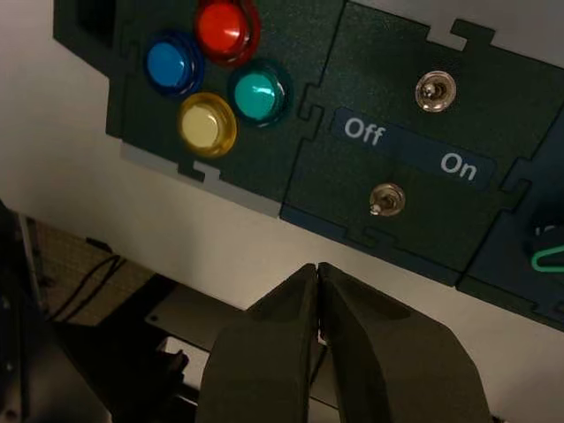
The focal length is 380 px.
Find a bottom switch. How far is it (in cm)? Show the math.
Location: (386, 198)
Opposite edges: (369, 199), (405, 199)
Size in pixels = 405 - 369 = 36 px
Physical size: about 1.7 cm
Depth = focal length * physical size / size in pixels = 380 * 1.7 / 36 = 17.9 cm
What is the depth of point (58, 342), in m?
0.252
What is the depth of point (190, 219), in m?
0.320
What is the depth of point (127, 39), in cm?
19.2
